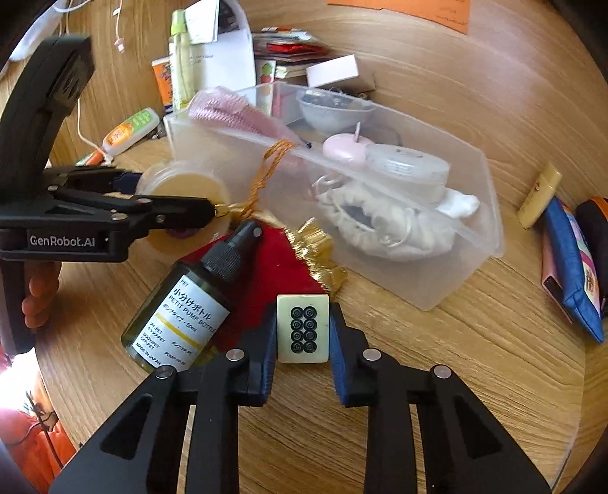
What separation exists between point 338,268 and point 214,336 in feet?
0.27

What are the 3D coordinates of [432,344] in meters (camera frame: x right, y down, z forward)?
(0.085, 0.059, 0.127)

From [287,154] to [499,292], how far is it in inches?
8.07

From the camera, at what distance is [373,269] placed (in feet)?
0.48

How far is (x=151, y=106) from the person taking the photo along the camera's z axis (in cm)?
31.5

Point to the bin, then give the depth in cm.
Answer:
(475, 236), 8.6 cm

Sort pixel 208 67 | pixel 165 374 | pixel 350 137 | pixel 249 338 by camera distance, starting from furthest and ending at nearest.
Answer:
pixel 208 67 → pixel 350 137 → pixel 249 338 → pixel 165 374

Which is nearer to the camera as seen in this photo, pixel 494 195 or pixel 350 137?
pixel 494 195

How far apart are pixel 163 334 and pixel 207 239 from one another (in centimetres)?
7.2

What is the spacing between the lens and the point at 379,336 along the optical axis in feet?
0.43

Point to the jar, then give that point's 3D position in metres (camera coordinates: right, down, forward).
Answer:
(182, 186), at (-0.068, -0.039, 0.121)

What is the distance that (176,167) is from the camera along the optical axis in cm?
12.0

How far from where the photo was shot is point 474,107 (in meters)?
0.20

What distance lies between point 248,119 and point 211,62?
251mm

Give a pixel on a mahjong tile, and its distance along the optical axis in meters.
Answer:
(303, 329), 0.105 meters

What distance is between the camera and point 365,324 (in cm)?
13.6

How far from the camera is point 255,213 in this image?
15.2 cm

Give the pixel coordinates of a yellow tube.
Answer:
(540, 196)

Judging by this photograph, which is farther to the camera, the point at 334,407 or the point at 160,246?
the point at 160,246

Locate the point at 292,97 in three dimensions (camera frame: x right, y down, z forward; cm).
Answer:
(-1.0, -19.7, 25.0)

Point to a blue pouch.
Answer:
(574, 266)

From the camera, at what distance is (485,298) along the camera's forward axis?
148 millimetres

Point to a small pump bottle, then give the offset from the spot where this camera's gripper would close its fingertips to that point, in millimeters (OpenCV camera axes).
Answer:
[186, 304], offset (-49, -15, -40)
